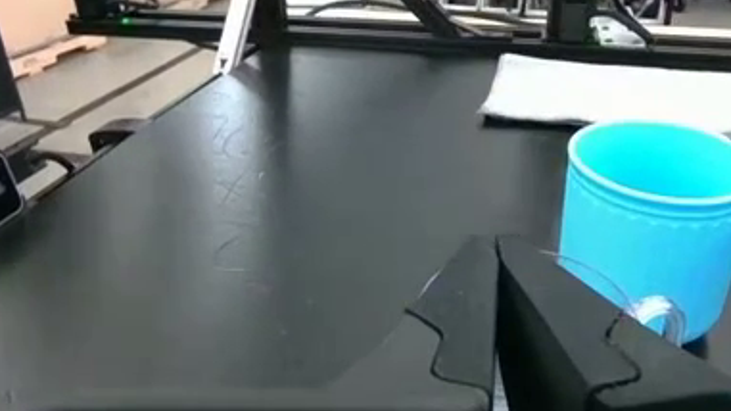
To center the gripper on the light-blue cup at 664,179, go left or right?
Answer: Right!
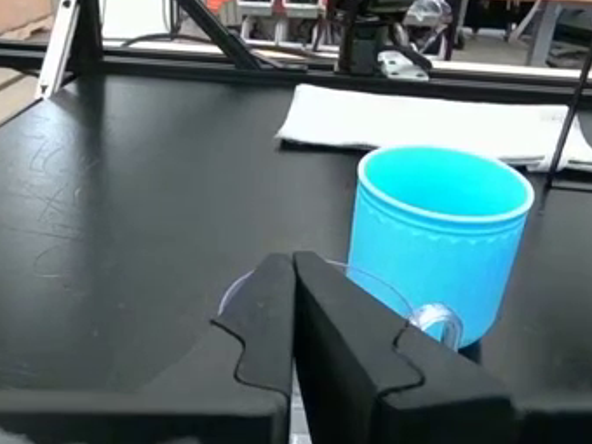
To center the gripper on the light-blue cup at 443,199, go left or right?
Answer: Right!
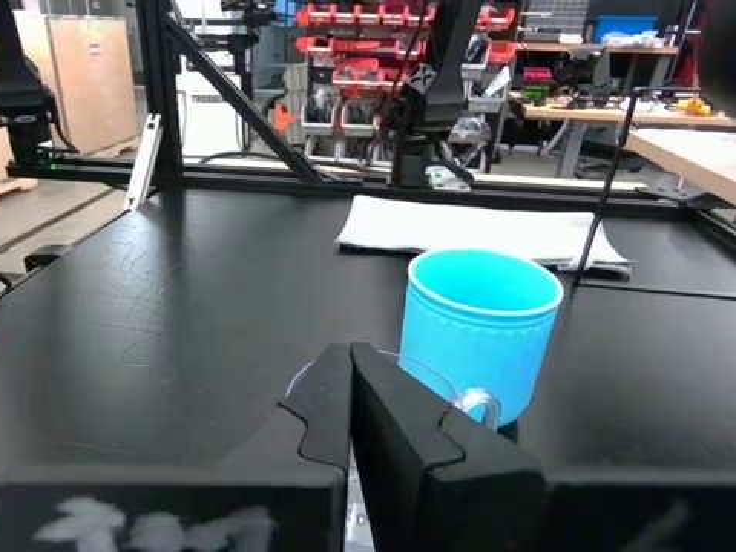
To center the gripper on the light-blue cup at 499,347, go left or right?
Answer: Right!
